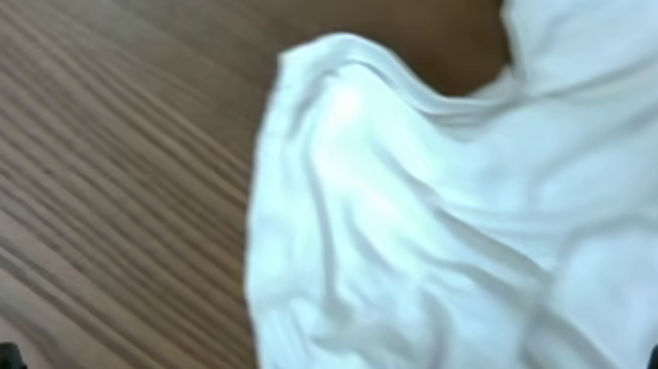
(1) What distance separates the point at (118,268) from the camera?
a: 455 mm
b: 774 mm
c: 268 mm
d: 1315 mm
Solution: c
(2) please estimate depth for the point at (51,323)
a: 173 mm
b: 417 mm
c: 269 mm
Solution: c
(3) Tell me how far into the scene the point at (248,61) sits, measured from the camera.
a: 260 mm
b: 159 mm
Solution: a
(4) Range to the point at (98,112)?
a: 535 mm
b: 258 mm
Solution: b
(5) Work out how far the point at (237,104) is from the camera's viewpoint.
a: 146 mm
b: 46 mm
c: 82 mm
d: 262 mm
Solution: d
